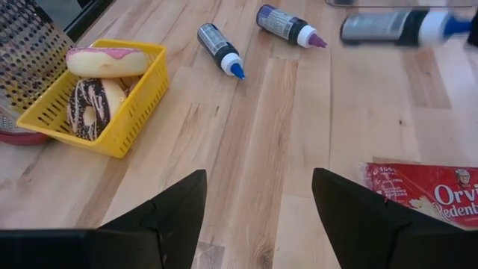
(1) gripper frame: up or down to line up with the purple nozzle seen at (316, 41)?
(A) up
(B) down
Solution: (A)
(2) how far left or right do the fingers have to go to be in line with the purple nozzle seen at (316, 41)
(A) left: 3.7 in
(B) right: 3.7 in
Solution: (B)
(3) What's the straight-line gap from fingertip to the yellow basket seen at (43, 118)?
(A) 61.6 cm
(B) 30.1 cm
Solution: (B)
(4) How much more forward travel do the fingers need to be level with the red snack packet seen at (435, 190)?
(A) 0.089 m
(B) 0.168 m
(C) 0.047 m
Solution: (A)
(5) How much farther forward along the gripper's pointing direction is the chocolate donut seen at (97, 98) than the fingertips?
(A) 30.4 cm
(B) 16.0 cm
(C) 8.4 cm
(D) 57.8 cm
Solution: (B)
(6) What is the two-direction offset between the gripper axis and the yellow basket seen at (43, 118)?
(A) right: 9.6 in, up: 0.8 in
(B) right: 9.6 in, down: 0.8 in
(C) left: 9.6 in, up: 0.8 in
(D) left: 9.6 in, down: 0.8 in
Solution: (D)
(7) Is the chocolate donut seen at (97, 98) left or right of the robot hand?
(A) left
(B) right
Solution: (A)
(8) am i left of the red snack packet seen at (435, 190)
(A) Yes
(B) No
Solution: (A)
